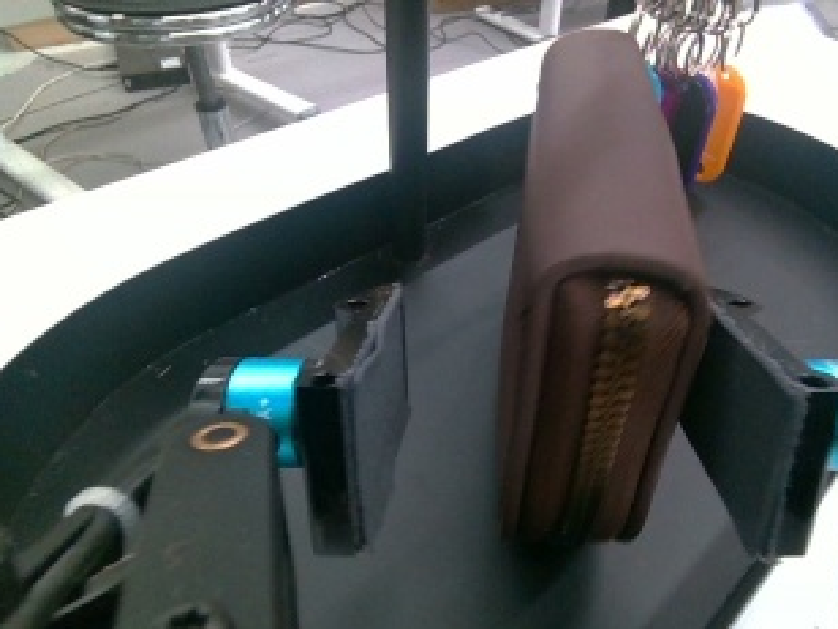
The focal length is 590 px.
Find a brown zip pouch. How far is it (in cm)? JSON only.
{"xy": [608, 306], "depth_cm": 8.5}
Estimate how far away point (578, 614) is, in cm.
12.9
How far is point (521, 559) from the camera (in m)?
0.137
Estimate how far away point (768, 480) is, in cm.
7.8
